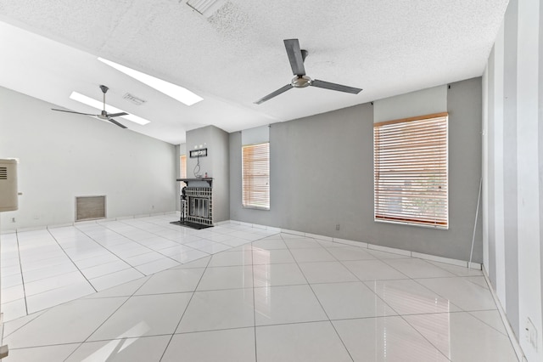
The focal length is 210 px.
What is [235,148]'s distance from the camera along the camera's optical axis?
6.11 meters

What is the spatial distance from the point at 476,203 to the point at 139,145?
29.8ft

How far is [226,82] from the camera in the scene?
3258 mm

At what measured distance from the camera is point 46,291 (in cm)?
237

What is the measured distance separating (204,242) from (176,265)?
47.2 inches

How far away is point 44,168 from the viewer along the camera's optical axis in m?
5.61

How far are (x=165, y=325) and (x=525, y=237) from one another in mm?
2811

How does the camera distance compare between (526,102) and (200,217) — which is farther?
(200,217)

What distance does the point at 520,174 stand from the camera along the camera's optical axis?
1534 millimetres

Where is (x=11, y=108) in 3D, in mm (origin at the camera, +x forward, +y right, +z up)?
(5168, -6505, 1815)

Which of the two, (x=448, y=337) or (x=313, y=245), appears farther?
(x=313, y=245)

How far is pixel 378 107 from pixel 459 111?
3.61ft

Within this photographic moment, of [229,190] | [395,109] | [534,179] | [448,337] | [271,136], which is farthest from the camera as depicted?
[229,190]

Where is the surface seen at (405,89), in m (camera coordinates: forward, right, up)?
(3.30, 2.15, 1.46)

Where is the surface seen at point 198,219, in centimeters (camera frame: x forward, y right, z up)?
(626, -222, -117)

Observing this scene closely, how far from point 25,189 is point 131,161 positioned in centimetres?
260

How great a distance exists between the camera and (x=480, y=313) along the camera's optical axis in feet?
6.28

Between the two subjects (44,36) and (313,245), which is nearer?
(44,36)

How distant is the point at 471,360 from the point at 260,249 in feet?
9.42

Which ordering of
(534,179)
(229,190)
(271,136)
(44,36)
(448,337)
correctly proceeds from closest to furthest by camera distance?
(534,179)
(448,337)
(44,36)
(271,136)
(229,190)

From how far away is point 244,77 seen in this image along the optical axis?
3094 mm

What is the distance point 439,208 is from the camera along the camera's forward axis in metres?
3.10

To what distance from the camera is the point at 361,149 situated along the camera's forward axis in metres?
3.87
